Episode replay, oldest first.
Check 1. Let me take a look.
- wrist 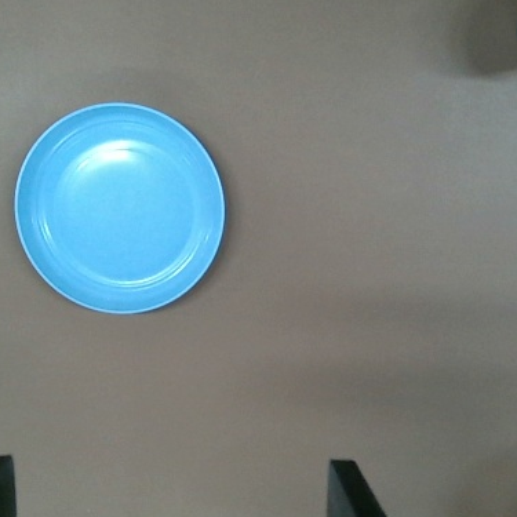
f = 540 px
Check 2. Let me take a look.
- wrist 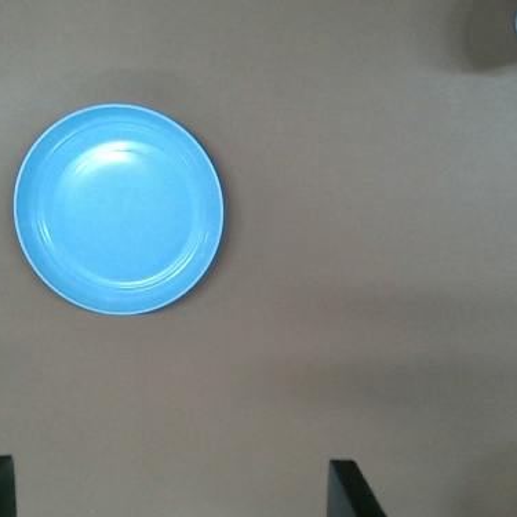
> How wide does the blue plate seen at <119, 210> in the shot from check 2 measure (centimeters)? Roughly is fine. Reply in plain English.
I'd put it at 20 centimetres.
